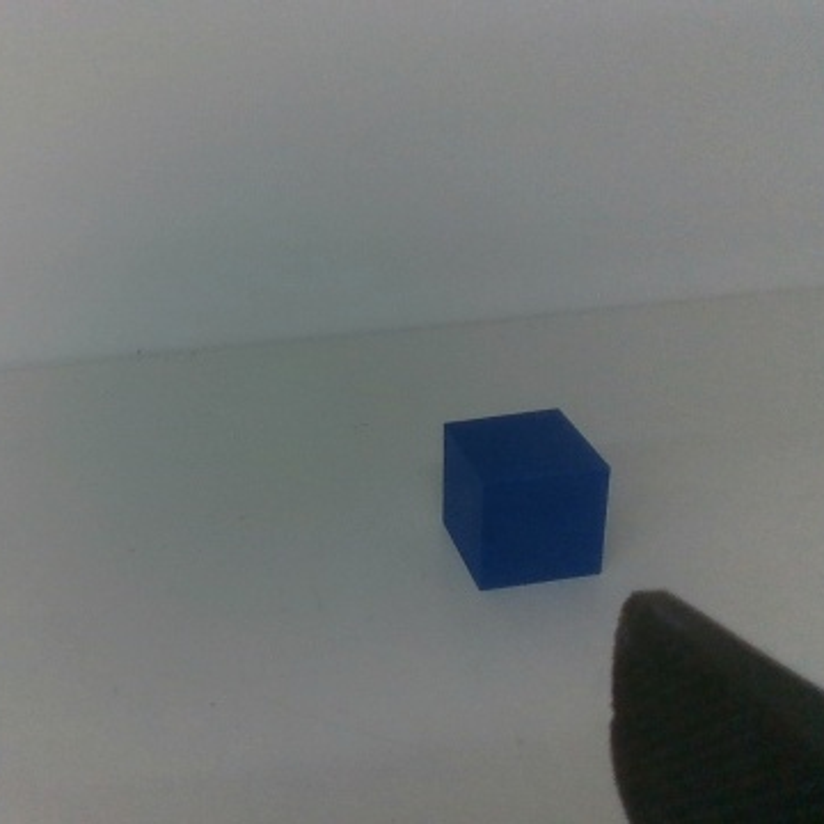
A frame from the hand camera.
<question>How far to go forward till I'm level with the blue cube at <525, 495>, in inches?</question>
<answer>9.8 in</answer>
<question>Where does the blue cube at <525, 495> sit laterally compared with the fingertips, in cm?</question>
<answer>right by 9.4 cm</answer>
